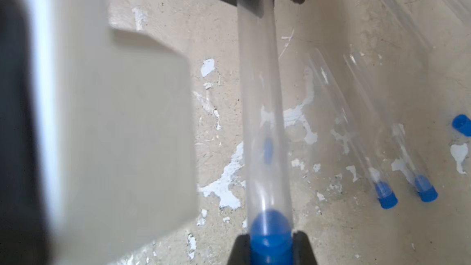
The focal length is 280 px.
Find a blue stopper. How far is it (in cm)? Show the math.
Position in the image: (269, 231)
Endpoints: (251, 255), (292, 254)
Size in the image = √((292 − 251)² + (255 − 254)²) = 41 px
True size ≈ 1.2 cm
Distance from the camera = focal length × true size ÷ size in the image = 280 × 1.2 ÷ 41 = 8.2 cm
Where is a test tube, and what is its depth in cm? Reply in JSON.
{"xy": [324, 77], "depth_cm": 27.7}
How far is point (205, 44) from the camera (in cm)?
26.2
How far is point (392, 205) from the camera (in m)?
0.263
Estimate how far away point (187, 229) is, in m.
0.250
